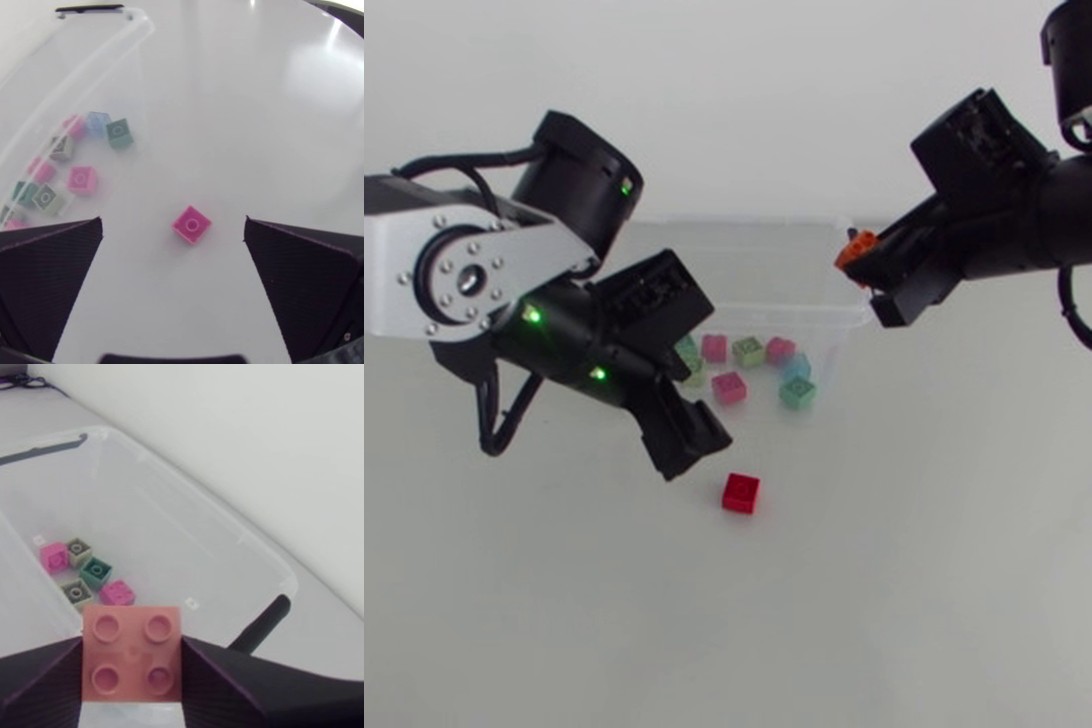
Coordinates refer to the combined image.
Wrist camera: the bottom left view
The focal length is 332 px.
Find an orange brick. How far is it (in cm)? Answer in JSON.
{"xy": [131, 640], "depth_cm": 10.0}
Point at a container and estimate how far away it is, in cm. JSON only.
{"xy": [165, 501], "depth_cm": 34.2}
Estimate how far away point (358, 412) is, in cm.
40.5
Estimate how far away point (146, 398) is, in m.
0.692
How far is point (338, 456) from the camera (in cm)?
46.2
